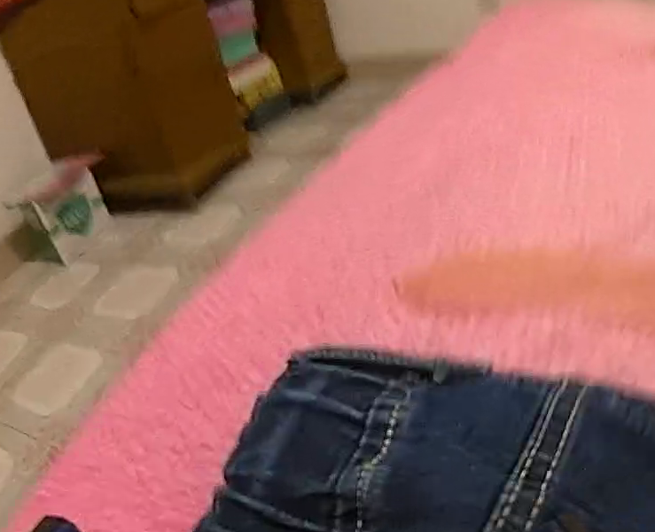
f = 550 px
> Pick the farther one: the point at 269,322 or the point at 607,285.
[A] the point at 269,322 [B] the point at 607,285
[A] the point at 269,322
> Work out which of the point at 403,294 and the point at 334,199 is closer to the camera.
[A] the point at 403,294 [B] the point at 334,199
[A] the point at 403,294
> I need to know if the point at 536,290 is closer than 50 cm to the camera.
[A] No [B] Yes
[B] Yes
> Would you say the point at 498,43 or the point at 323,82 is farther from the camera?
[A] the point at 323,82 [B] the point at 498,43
[A] the point at 323,82
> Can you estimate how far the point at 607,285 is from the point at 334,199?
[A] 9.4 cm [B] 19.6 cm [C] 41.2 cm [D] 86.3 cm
[B] 19.6 cm
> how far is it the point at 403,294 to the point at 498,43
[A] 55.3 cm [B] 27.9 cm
[A] 55.3 cm
